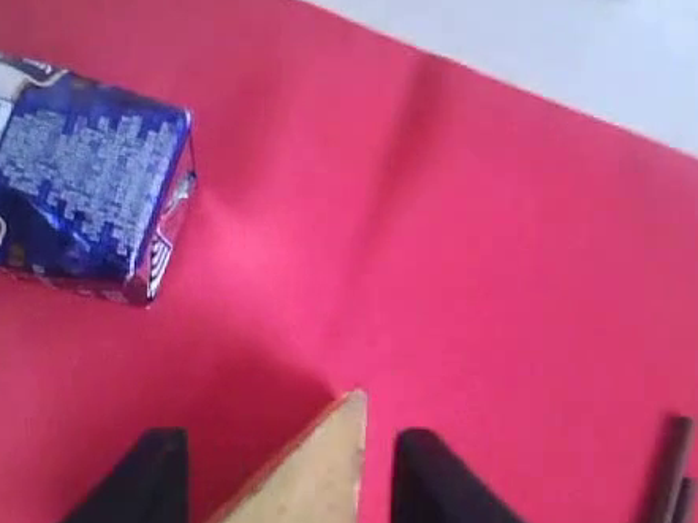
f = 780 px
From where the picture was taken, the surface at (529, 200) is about 231 millimetres away.
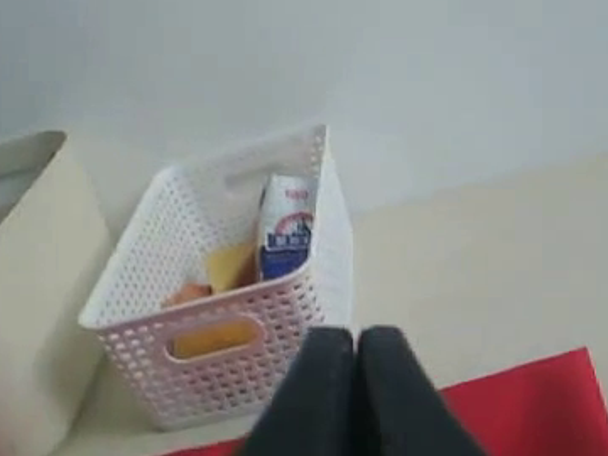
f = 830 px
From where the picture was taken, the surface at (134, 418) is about 546 millimetres away.
